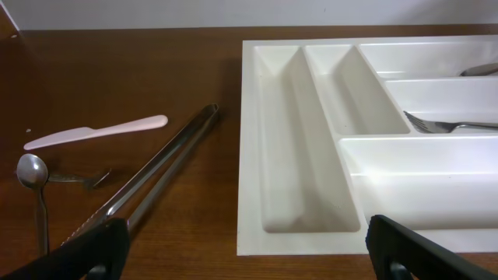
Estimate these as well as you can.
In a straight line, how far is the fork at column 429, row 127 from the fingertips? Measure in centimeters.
33.1 centimeters

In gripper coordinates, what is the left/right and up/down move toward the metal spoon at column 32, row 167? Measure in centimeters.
left 23.2 centimeters, down 7.1 centimeters

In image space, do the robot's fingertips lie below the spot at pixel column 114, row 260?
no

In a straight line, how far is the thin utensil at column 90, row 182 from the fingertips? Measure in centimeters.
25.0 centimeters

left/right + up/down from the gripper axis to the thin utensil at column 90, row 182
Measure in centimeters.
left 17.4 centimeters, down 9.0 centimeters

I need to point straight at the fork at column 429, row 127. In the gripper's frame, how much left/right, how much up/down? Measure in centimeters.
right 23.3 centimeters, down 5.5 centimeters

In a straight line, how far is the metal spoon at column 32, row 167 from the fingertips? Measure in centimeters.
28.8 centimeters

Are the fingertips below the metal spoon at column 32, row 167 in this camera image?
yes

